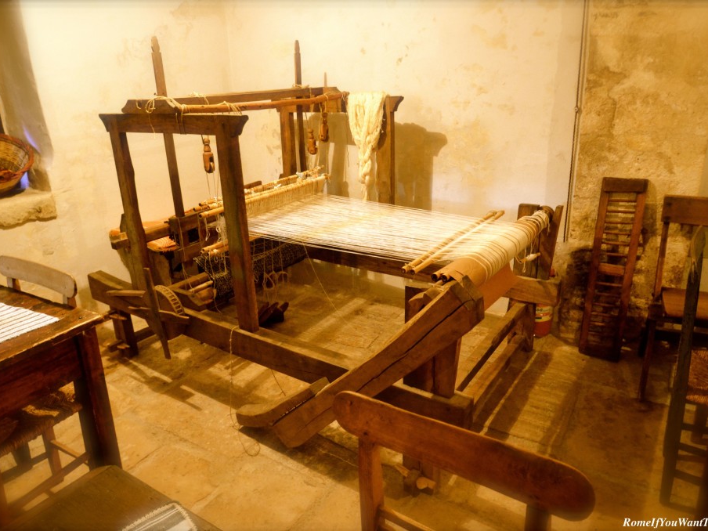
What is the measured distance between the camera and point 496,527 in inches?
81.2

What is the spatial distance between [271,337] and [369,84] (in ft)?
7.39

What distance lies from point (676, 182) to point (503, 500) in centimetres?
206

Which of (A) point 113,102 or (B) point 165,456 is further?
(A) point 113,102

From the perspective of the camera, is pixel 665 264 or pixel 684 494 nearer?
pixel 684 494

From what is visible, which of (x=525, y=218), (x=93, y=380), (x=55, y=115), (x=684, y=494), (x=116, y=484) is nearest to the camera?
(x=116, y=484)

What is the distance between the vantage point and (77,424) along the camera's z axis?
9.01 feet

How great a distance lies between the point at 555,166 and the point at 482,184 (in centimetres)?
50

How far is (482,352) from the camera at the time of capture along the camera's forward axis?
8.39 ft

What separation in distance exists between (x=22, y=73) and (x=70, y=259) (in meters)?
1.30

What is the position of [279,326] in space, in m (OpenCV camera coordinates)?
(-0.55, 0.46, 3.76)

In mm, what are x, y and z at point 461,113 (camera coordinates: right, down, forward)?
(750, -1063, 3538)

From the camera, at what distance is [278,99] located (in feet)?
11.1

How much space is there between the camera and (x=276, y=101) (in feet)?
9.39

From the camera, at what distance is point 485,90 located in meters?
3.41

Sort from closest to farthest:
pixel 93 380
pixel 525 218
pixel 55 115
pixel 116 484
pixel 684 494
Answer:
pixel 116 484
pixel 93 380
pixel 684 494
pixel 525 218
pixel 55 115

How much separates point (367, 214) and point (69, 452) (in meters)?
1.93

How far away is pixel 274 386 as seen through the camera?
10.1ft

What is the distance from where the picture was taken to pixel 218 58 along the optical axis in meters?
4.47

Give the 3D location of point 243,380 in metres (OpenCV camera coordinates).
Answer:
(-0.69, 0.72, 3.15)

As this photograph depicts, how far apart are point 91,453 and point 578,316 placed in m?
2.94

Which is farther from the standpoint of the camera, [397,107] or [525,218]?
[397,107]

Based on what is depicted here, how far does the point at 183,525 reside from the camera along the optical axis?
3.88 ft
